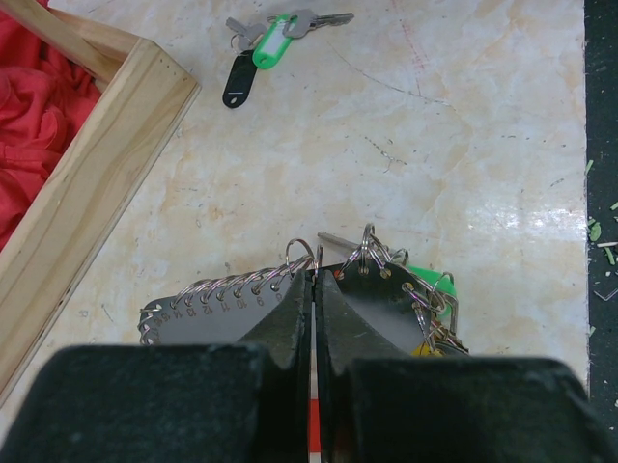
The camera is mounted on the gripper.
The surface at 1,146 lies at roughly 26.8 cm from the camera.
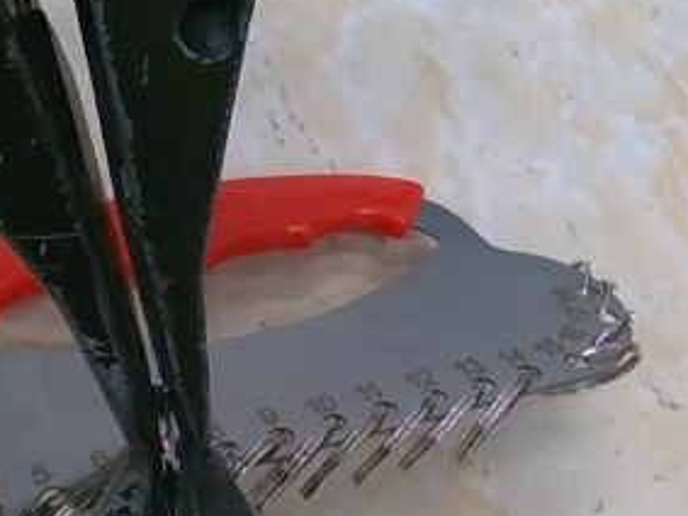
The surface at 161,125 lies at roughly 10.7 cm from the camera.
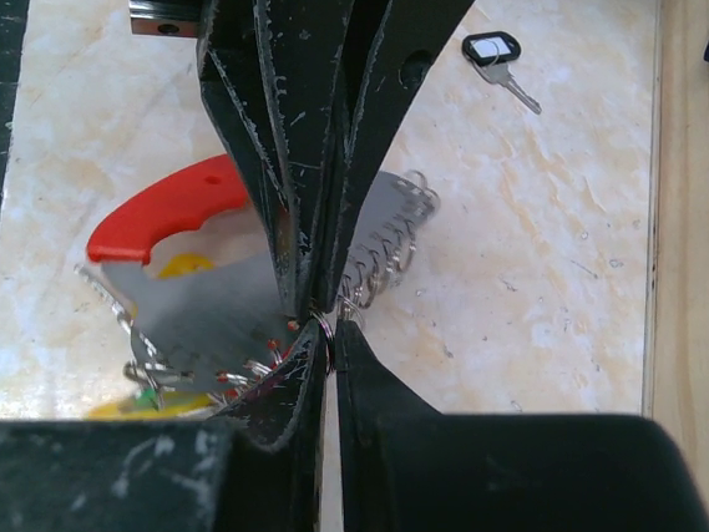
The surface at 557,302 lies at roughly 26.3 cm from the camera.
